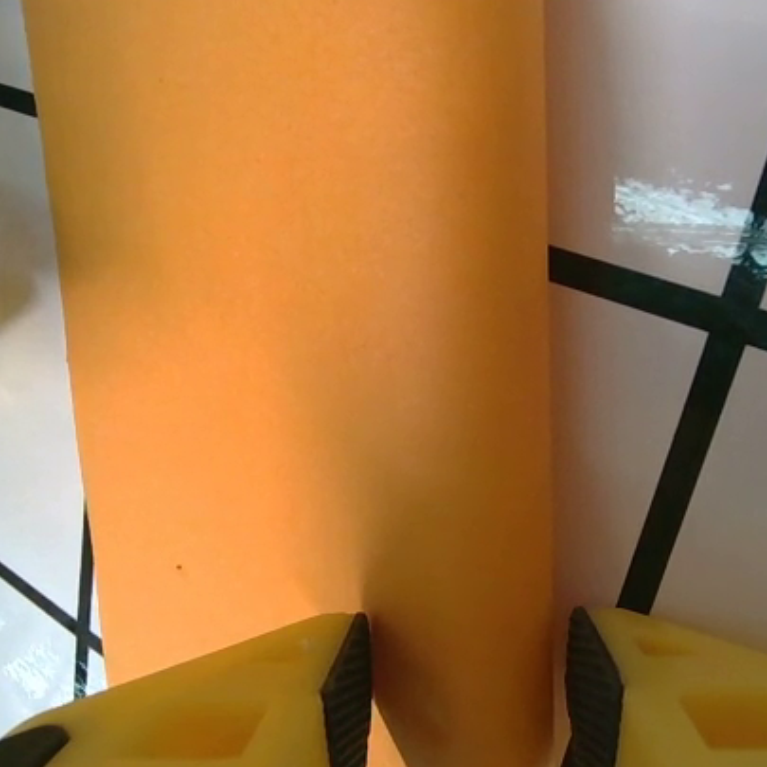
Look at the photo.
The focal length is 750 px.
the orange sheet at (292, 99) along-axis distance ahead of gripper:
2.0 cm.
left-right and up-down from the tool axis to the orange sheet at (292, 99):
Left 2.0 cm and up 6.3 cm.
